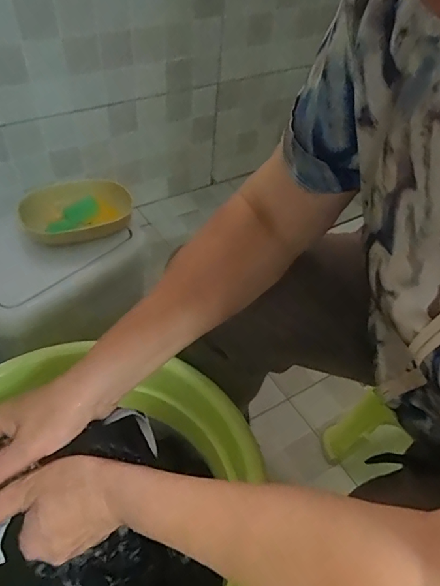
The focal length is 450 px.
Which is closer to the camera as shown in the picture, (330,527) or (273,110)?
(330,527)

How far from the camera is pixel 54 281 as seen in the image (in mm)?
565

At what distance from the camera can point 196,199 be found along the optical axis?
1.274 m

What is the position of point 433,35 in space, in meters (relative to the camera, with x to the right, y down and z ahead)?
(0.114, -0.137, 0.238)

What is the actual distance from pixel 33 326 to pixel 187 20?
0.777 meters

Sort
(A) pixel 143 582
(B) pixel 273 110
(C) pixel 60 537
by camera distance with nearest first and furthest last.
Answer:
(C) pixel 60 537, (A) pixel 143 582, (B) pixel 273 110

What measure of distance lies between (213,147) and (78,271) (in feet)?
2.557

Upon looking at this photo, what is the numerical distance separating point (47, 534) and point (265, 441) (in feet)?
1.720

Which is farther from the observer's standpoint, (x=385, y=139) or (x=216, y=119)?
(x=216, y=119)

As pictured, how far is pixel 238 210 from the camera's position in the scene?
37.7 cm

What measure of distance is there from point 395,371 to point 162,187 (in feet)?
3.101

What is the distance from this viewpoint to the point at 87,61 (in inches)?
35.55

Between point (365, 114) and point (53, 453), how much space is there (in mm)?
331

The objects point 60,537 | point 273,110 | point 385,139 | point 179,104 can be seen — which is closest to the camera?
point 385,139

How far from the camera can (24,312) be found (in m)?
0.541

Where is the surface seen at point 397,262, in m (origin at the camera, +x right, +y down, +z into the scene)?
(0.122, -0.021, 0.307)

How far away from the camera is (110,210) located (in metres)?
0.625

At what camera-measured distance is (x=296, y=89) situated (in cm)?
133.1

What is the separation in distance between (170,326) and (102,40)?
0.767 meters

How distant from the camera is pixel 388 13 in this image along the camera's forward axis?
0.252 metres

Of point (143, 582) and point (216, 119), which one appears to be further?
point (216, 119)

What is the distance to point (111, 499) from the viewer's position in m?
0.321

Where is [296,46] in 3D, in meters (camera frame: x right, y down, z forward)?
(0.214, -0.688, 1.250)
